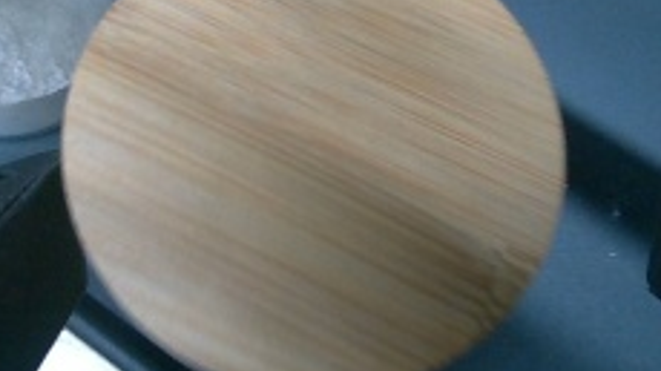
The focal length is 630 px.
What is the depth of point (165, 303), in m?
0.076
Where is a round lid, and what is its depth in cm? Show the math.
Pixel: (314, 156)
Opposite edges: (61, 158), (564, 158)
Apparent span = 564 - 61 = 503 px
True span ≈ 6.7 cm
Depth = focal length * true span / apparent span = 630 * 6.7 / 503 = 8.4 cm
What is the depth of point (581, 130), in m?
0.184
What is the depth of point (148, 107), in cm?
8.3
